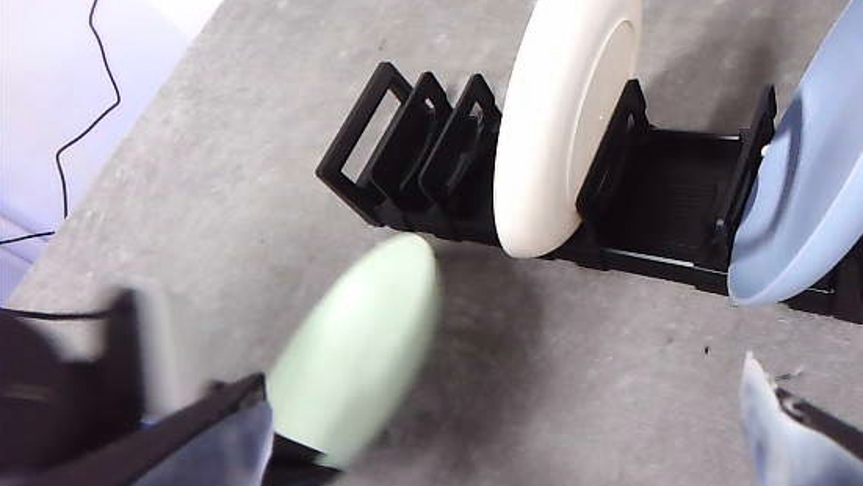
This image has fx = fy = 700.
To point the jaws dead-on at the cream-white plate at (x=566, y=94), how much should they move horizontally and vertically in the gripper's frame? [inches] In the wrist camera view, aligning the jaws with the cream-white plate at (x=566, y=94) takes a move of 1.1 inches to the right and 0.7 inches up.
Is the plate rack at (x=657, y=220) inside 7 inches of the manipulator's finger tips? nope
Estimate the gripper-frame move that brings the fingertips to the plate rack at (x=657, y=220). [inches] Measured from the fingertips in the end effector's frame, the plate rack at (x=657, y=220) lies 4.1 inches to the right, 3.3 inches down and 14.2 inches forward.
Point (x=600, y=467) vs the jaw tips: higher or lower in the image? Point (x=600, y=467) is lower in the image.
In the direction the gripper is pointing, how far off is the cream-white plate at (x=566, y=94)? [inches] Projected onto the approach axis, the distance from the fingertips to the cream-white plate at (x=566, y=94) comes to 10.1 inches.
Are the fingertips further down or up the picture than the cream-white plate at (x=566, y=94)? The fingertips are further down in the picture.
